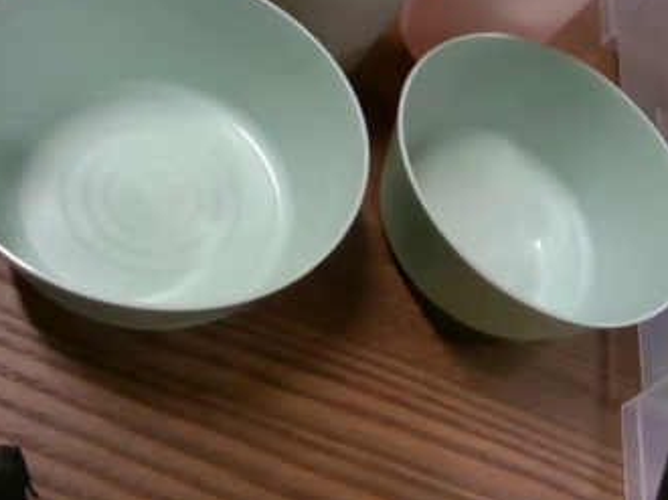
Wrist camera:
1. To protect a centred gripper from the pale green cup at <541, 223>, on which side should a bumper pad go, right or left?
right
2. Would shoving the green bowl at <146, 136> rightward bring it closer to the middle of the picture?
yes
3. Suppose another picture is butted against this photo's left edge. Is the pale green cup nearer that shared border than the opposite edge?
no
